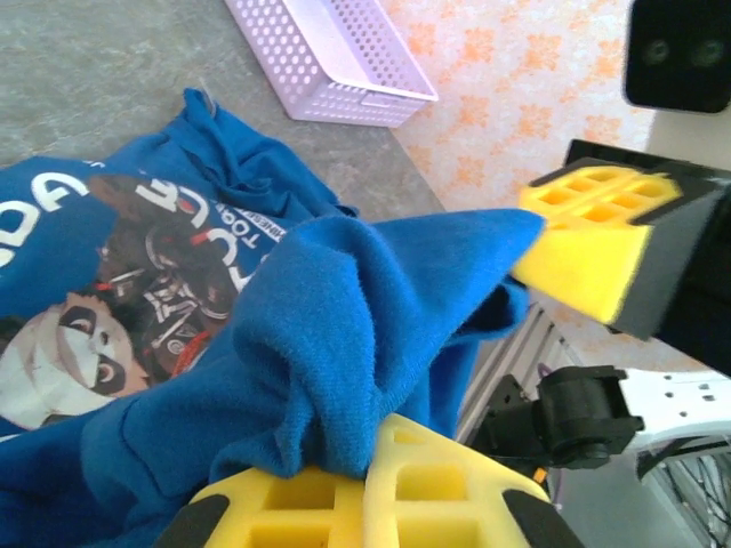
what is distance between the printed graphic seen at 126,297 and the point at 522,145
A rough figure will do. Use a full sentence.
The point at 522,145 lies at a distance from the printed graphic seen at 126,297 of about 602 mm.
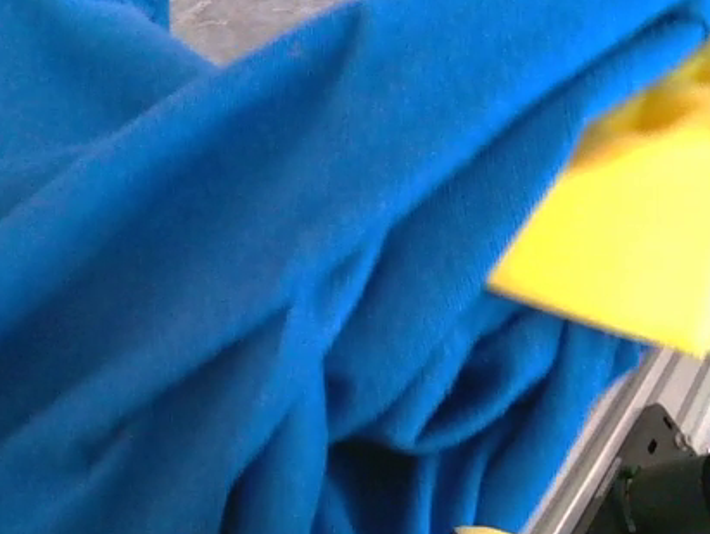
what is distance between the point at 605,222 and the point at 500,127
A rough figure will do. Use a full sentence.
The point at 500,127 lies at a distance from the point at 605,222 of about 20 mm.
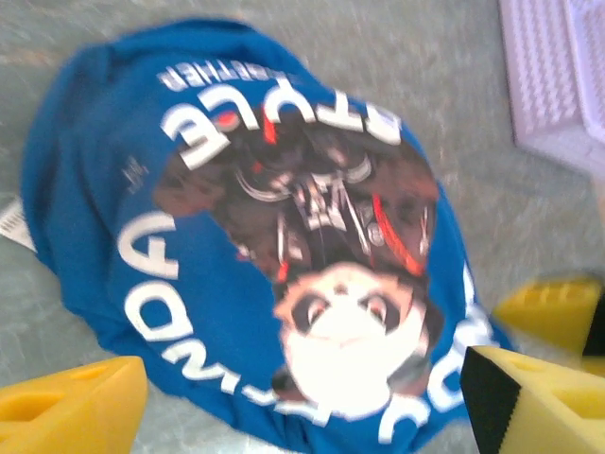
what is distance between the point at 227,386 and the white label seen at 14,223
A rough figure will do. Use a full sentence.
The white label seen at 14,223 lies at a distance from the point at 227,386 of about 144 mm.
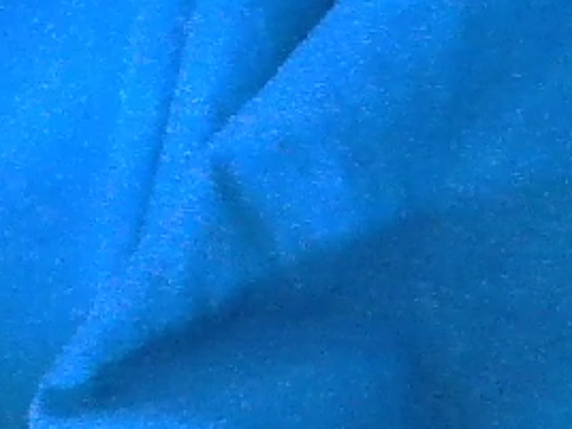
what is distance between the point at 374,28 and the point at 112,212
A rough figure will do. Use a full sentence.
The point at 112,212 lies at a distance from the point at 374,28 of about 65 mm.
